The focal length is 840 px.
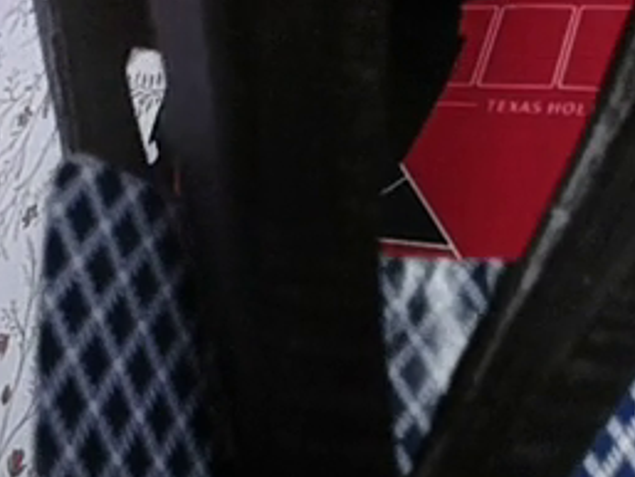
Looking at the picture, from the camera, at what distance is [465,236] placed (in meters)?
0.325

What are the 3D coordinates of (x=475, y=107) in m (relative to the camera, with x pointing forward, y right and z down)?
(0.351, 0.066, -0.056)

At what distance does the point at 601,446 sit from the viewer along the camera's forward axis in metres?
0.064

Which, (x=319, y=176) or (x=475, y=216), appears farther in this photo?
(x=475, y=216)

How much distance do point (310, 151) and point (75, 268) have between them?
18mm

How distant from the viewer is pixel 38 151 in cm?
51.4

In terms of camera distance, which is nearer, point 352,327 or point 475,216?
point 352,327

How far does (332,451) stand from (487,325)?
1.6 cm

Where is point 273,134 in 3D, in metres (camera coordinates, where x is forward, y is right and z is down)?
(0.048, -0.003, -0.006)

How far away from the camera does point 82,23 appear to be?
10.7cm

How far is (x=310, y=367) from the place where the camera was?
5.3 centimetres

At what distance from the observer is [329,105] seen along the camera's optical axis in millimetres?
48

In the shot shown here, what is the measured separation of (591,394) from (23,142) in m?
0.519

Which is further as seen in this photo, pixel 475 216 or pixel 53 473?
pixel 475 216

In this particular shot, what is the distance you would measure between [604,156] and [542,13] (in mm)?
319

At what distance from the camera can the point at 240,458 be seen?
0.056m

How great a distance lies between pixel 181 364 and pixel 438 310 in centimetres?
2.1

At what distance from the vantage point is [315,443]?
5.5 centimetres

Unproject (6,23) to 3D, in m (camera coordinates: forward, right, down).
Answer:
(0.626, -0.246, -0.172)

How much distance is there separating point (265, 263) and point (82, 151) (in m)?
0.063

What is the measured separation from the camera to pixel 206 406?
0.193ft
